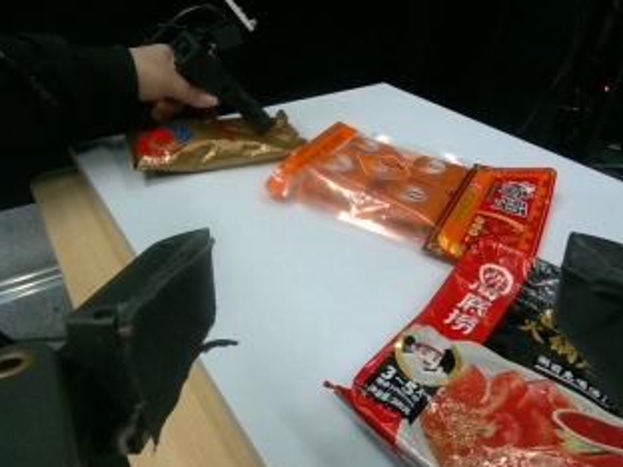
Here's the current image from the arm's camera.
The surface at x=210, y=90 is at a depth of 0.474 m.
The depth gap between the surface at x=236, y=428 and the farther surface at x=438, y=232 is 0.122 m.
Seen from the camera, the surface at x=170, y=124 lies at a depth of 0.503 m.
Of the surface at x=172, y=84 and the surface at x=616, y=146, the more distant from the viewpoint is the surface at x=616, y=146.
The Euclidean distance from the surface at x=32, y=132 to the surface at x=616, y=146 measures 2.380 m.
